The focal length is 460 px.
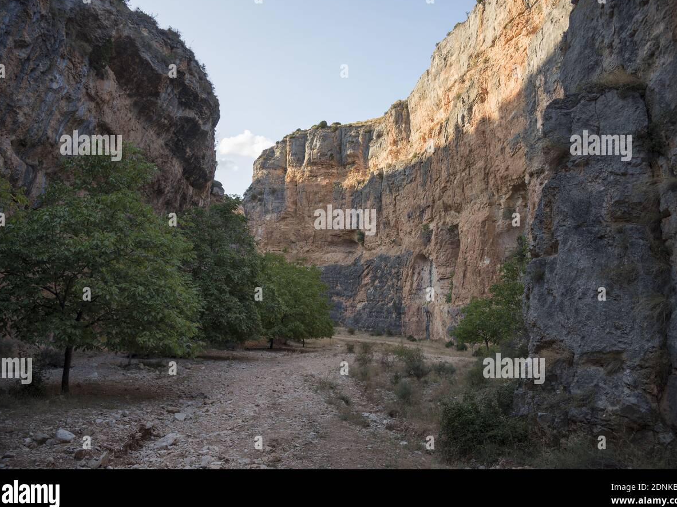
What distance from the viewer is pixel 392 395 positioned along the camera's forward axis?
1509cm

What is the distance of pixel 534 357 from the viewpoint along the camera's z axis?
369 inches

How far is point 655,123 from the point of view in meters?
8.52

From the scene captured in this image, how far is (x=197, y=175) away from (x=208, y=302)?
13.6m

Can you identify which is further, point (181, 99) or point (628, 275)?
point (181, 99)

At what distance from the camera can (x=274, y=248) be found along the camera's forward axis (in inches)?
2663

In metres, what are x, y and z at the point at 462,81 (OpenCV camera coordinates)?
(11.76, -16.30, 42.91)

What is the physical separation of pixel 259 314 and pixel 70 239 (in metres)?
14.4

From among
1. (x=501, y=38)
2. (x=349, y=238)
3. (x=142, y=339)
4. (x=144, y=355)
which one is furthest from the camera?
(x=349, y=238)

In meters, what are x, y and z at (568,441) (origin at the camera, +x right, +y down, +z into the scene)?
(3.92, 3.21, 7.79)

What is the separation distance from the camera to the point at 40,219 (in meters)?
10.0

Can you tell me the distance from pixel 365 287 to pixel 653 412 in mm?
48481

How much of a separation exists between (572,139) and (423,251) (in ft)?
122

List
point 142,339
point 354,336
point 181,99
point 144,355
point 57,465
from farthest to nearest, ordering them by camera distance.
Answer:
point 354,336 > point 181,99 > point 144,355 > point 142,339 > point 57,465

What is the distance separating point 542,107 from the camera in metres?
26.4

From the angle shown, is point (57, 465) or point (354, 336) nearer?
point (57, 465)

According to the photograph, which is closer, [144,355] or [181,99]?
[144,355]

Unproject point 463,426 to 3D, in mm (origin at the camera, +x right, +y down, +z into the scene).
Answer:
(2574, 3561, 9454)

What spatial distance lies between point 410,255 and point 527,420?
40622mm

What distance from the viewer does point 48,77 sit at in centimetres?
1667

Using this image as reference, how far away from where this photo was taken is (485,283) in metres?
35.3

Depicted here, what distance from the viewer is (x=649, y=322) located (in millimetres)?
7668

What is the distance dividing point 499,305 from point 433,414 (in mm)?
11139
